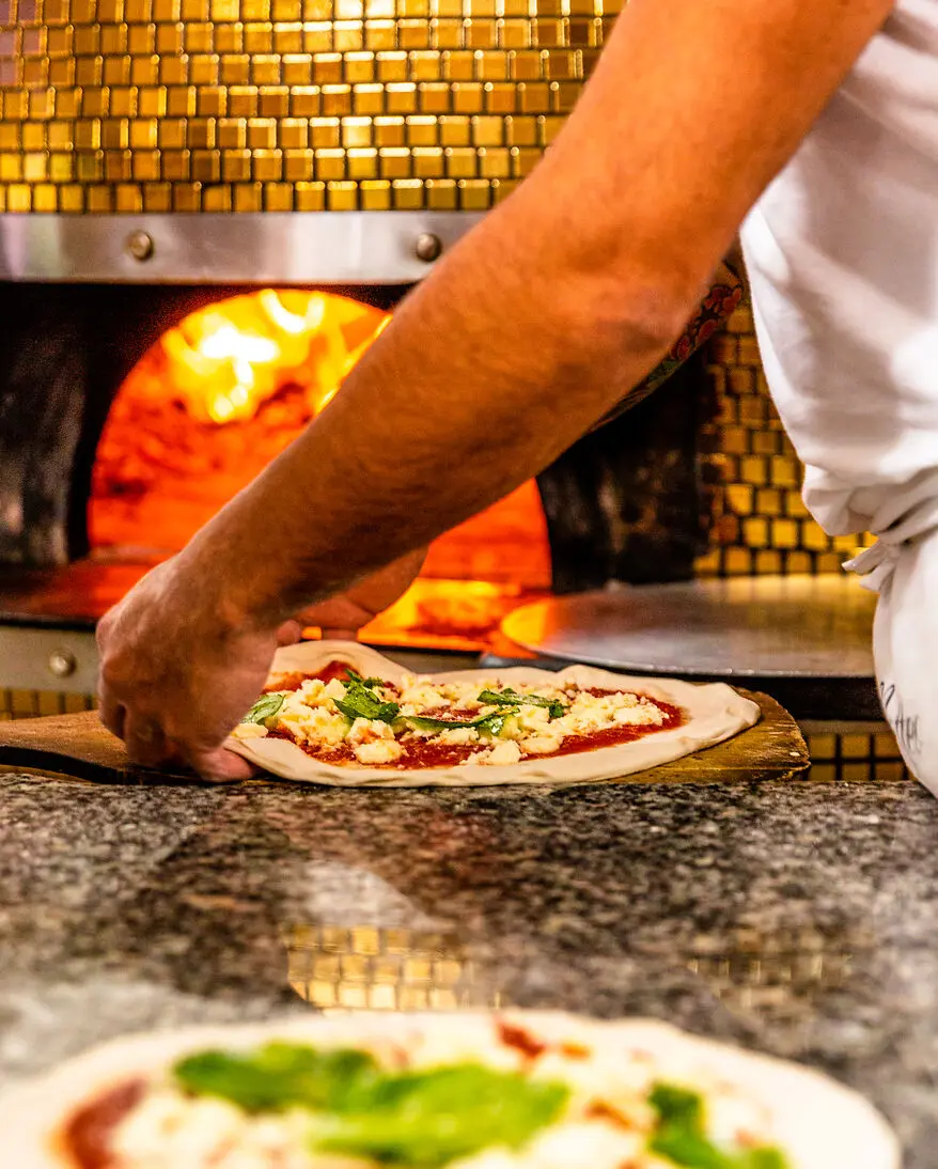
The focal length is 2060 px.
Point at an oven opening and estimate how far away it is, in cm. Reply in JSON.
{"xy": [247, 425], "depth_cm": 188.8}
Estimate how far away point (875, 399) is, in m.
0.951
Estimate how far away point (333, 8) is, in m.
1.635
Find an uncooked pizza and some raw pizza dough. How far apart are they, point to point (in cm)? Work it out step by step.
Uncooked pizza: pixel (472, 722), depth ≈ 118.5 cm
Raw pizza dough: pixel (572, 768), depth ≈ 111.2 cm
Offset in the image plane ≈ 5.7 cm
Depth offset = 118.5 - 111.2 = 7.3 cm
Total distance = sqrt(offset in the image plane^2 + depth offset^2) = sqrt(5.7^2 + 7.3^2) = 9.3 cm
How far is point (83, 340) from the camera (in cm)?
182.5
